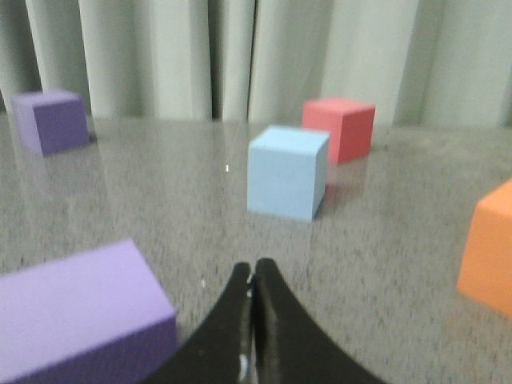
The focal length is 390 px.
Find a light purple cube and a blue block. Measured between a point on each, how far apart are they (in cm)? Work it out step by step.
Light purple cube: pixel (50, 118), depth ≈ 46.5 cm
Blue block: pixel (286, 172), depth ≈ 33.2 cm
Offset across the image ≈ 27.4 cm
Depth offset = 46.5 − 33.2 = 13.3 cm
Total distance = √(offset across the image² + depth offset²) = √(27.4² + 13.3²) = 30.5 cm
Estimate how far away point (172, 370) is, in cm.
6.5
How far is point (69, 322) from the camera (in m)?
0.148
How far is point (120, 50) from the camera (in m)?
0.618
